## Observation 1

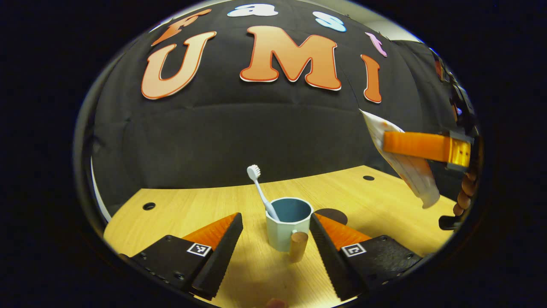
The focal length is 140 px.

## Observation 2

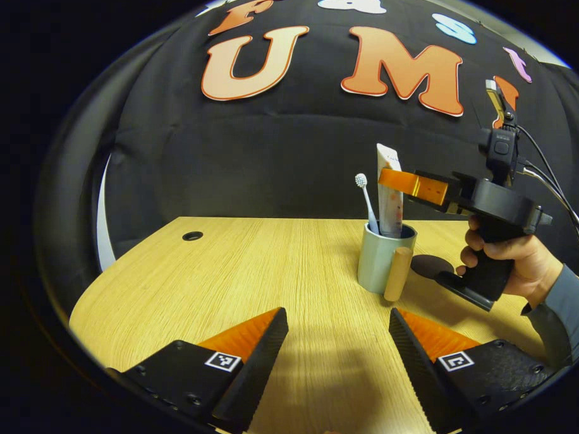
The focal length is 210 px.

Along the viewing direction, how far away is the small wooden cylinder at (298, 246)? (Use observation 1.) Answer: approx. 5.6 inches
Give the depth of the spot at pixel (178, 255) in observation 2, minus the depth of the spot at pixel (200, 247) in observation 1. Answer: 13.9 inches
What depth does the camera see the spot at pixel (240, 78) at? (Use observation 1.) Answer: approx. 14.1 inches
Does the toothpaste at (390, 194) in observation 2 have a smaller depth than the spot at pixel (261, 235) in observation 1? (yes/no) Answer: yes
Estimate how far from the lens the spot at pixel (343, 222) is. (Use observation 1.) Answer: approx. 11.0 inches
